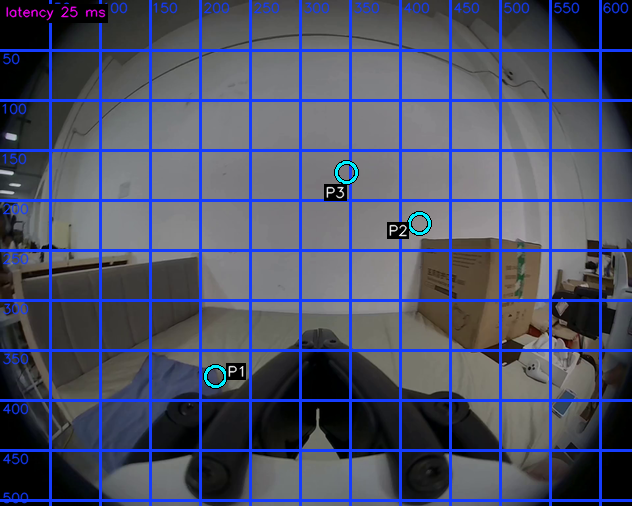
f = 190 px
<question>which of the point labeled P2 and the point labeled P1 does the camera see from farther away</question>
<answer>The point labeled P2</answer>
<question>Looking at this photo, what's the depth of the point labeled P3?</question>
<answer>1.11 m</answer>
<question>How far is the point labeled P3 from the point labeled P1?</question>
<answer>1.23 m</answer>
